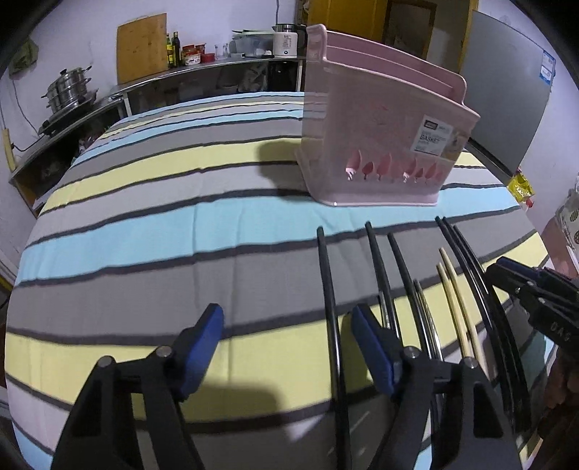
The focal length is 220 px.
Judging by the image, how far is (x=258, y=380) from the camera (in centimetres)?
9.8

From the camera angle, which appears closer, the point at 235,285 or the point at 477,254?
the point at 235,285

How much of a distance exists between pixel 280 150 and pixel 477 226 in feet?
0.772

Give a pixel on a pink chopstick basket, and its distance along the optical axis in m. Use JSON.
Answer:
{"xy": [380, 119], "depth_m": 0.121}

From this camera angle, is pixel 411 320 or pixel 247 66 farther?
pixel 247 66

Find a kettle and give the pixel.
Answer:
(286, 42)

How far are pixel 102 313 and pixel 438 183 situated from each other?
301 mm

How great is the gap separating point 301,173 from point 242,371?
16.9 cm

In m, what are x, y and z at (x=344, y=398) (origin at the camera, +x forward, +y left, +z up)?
(0.093, -0.030, -0.078)

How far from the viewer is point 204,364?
0.082 meters

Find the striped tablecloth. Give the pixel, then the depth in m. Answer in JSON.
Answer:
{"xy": [163, 231], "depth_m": 0.147}

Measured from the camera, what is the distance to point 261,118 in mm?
273

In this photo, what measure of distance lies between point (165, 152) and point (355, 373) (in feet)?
0.901

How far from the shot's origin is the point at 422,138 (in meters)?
0.132

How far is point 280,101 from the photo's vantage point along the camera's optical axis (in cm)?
36.7

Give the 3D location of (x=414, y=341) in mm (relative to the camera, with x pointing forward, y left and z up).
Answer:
(112, -79, -57)

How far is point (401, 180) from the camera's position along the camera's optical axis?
0.167m

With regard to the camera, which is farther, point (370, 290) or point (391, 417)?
point (370, 290)

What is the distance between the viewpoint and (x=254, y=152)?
0.708 feet

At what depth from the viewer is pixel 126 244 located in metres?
0.138
